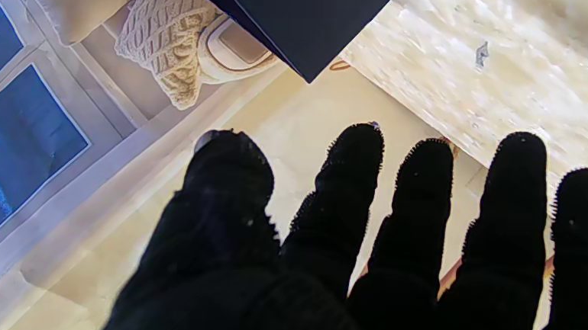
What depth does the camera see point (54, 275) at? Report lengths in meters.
0.573 meters
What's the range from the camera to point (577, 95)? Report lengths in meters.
0.176 meters
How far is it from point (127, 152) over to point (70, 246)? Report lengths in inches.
5.2 inches
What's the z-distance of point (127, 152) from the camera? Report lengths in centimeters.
59.5 centimeters
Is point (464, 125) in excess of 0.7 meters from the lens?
no
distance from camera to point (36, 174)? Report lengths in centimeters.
64.0 centimeters
